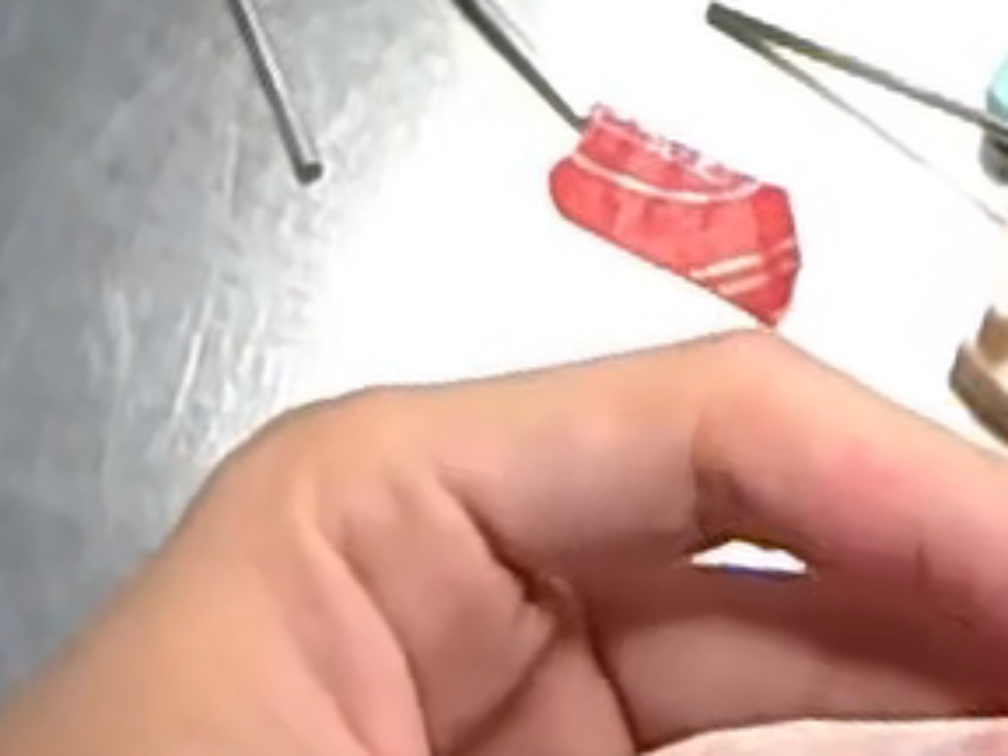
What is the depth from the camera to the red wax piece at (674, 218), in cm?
25.5
